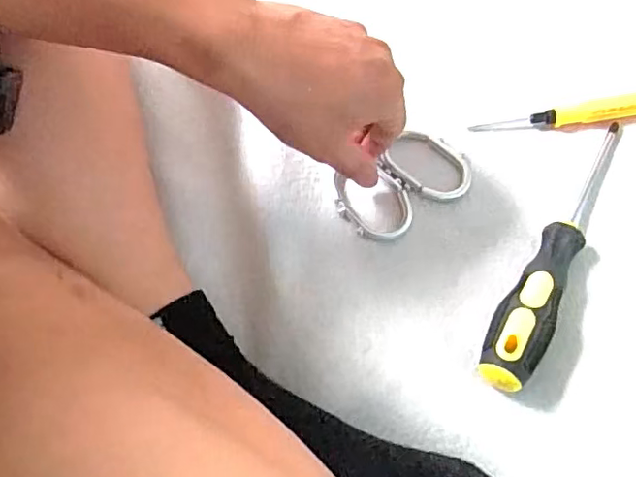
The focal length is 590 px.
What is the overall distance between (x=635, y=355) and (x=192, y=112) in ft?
1.005

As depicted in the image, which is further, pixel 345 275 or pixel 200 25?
pixel 345 275

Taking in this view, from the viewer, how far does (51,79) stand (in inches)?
11.41

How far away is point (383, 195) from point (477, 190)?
0.200 feet

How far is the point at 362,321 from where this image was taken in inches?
13.45

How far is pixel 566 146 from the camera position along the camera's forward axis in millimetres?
395

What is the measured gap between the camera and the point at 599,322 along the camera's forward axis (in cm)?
34.7

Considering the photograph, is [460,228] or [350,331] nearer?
[350,331]

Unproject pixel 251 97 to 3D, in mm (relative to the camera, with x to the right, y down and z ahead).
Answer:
(-32, -68, 280)

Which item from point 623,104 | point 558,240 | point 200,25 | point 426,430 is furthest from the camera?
point 623,104

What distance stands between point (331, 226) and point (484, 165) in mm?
109

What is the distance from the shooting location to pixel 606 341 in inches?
13.47

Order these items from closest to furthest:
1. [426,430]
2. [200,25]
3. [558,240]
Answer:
[200,25] → [426,430] → [558,240]

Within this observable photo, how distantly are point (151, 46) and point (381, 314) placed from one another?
7.54 inches

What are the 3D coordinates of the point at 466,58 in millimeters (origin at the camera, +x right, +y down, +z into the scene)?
(222, -268, 865)

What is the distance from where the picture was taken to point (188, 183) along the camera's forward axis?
0.380 metres

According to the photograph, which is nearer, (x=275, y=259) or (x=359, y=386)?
(x=359, y=386)

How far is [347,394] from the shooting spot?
32.2 centimetres

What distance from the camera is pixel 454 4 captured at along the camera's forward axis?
848 millimetres

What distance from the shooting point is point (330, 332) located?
33.9cm

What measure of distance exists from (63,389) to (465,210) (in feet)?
0.842

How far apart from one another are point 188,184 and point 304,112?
0.407 ft

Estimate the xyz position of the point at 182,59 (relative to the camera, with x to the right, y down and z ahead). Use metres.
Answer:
(-0.061, -0.080, 0.263)
